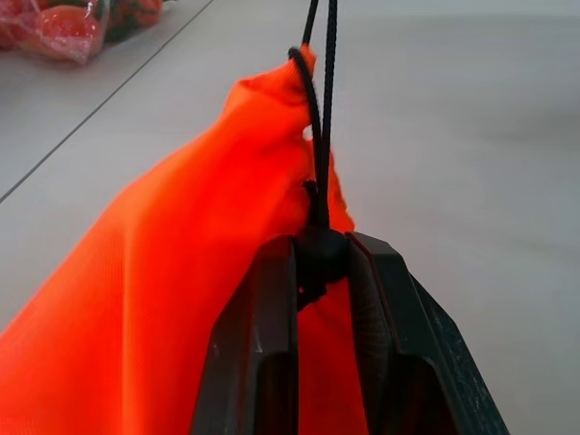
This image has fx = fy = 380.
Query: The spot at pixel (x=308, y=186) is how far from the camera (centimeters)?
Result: 10.7 centimeters.
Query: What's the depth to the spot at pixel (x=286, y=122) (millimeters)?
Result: 104 millimeters.
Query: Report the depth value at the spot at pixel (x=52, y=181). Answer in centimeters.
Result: 21.1 centimeters.
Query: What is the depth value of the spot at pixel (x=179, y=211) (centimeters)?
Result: 9.0 centimeters.
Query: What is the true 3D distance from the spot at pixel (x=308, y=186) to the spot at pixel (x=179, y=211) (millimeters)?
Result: 36 millimeters.
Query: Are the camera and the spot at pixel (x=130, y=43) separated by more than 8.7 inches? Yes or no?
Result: Yes.
